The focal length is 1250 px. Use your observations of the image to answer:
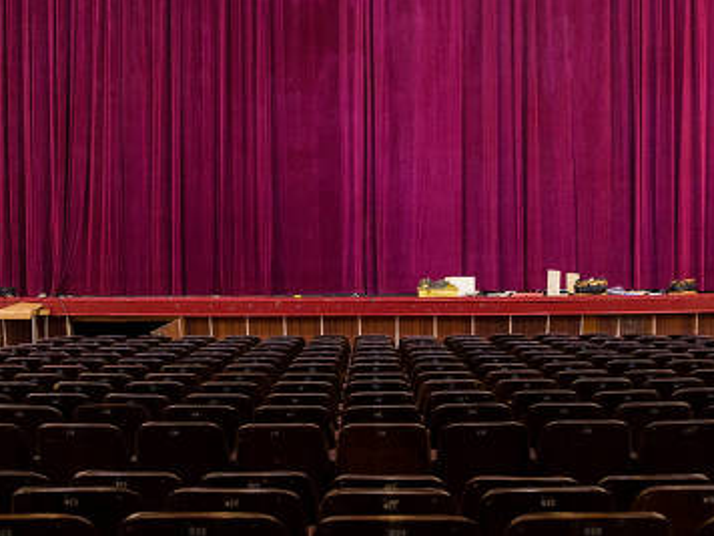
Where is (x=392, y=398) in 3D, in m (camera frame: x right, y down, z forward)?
(0.20, 0.76, 7.25)

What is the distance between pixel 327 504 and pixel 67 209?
59.9ft

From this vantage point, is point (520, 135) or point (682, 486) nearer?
point (682, 486)

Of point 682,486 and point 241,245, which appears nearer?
point 682,486

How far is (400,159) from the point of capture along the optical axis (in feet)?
70.9

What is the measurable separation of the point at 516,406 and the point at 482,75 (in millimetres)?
15169

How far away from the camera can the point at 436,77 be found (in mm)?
21597

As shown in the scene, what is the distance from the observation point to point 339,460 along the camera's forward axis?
6005 millimetres

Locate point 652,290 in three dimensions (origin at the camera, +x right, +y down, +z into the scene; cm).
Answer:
(503, 38, 2118)

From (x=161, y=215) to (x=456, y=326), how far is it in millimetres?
5882

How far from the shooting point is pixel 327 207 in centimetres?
2170

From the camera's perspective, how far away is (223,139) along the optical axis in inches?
858

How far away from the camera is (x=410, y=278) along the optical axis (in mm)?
21496

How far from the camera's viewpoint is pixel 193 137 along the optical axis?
71.5 ft

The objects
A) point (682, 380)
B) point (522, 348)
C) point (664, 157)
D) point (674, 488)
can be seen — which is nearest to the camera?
point (674, 488)

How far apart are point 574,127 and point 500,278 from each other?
9.46 ft

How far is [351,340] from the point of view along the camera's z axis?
1838cm

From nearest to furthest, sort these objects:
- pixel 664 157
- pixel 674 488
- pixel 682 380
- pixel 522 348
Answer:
pixel 674 488 → pixel 682 380 → pixel 522 348 → pixel 664 157

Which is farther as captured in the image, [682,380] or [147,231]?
[147,231]

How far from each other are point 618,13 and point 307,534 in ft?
60.8

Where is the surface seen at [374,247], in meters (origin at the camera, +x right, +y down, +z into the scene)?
(0.30, -0.34, 21.58)

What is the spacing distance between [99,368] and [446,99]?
12569mm

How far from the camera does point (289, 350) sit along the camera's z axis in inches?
487
